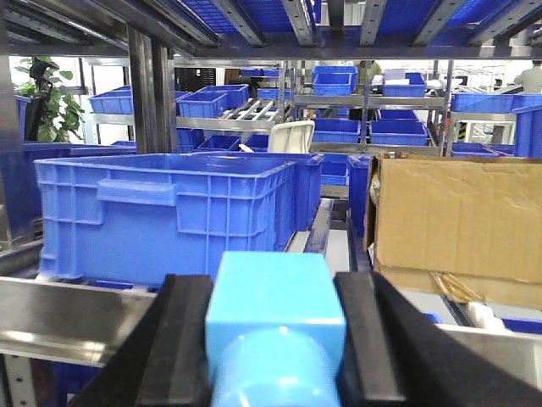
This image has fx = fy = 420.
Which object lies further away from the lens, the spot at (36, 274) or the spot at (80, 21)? The spot at (80, 21)
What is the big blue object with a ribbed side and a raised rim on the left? It is a blue plastic storage bin.
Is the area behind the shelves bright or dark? The area behind the shelves is bright, with a washed-out white look.
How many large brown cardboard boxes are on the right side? Just one
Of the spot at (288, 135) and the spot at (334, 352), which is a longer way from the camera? The spot at (288, 135)
